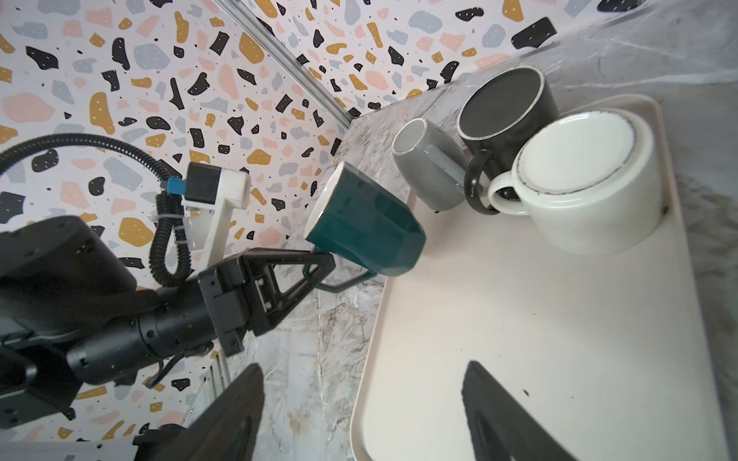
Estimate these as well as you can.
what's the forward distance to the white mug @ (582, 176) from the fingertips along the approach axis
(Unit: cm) 11.0 centimetres or so.
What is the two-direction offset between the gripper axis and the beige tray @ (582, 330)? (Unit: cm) It's 17.1 centimetres right and 6.9 centimetres down in the gripper's frame.
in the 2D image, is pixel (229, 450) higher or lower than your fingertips In the 2D image, pixel (229, 450) appears lower than the fingertips.
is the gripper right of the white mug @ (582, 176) No
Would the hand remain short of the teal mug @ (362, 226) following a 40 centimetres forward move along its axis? No
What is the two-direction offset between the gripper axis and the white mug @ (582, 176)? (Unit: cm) Aligning the claw with the white mug @ (582, 176) in gripper coordinates takes 14.8 centimetres right and 3.9 centimetres up.
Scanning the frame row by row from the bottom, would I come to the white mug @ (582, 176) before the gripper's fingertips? No.
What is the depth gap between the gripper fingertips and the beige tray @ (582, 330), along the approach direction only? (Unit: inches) Roughly 3.4 inches ahead of the tips.
